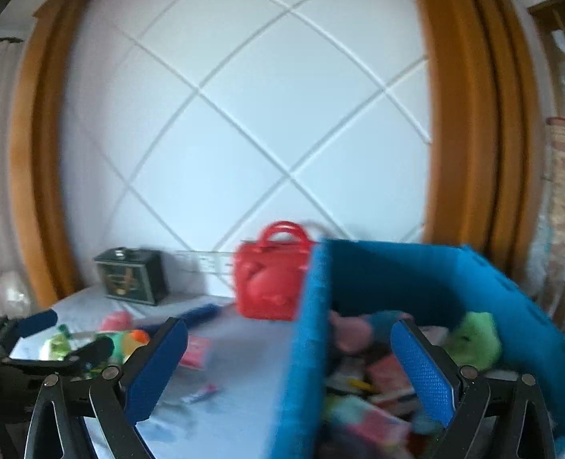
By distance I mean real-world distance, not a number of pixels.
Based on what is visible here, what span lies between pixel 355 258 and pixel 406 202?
1.010 feet

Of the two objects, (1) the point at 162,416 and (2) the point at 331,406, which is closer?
(2) the point at 331,406

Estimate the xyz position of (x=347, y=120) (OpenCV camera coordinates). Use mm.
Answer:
(195, -334, 685)

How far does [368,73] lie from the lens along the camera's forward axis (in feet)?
2.074

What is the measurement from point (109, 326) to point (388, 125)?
1066 mm

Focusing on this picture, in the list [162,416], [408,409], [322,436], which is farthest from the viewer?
[162,416]

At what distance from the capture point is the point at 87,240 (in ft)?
2.887

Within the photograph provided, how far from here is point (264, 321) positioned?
73.8 cm

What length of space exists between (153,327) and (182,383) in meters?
0.238

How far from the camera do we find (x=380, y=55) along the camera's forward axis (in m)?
0.606

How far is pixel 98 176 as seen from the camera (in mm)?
797

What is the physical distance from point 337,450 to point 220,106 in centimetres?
85.6

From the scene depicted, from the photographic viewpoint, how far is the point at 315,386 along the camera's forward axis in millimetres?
193

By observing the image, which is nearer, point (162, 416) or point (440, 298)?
point (162, 416)

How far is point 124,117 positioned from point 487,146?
1227 mm

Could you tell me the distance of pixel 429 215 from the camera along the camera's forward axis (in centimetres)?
64.9

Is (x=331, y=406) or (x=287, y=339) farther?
(x=287, y=339)

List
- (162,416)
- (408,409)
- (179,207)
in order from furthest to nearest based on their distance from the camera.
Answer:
(179,207), (162,416), (408,409)

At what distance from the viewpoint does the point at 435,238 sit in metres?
0.644

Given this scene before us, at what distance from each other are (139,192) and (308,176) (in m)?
0.613

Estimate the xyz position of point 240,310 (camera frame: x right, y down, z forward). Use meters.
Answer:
(-0.133, 0.250, 0.732)

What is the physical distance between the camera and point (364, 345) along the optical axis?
45.1 cm

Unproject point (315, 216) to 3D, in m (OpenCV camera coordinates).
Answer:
(0.103, -0.043, 0.775)
